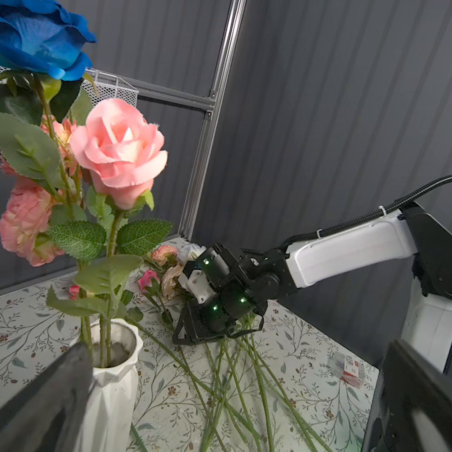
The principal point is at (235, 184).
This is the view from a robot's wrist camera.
- In cm, what is the displacement from the camera's optical center to the white vase? Use the axes x right, y up, z forward.
= (-13.3, -22.3, 29.8)
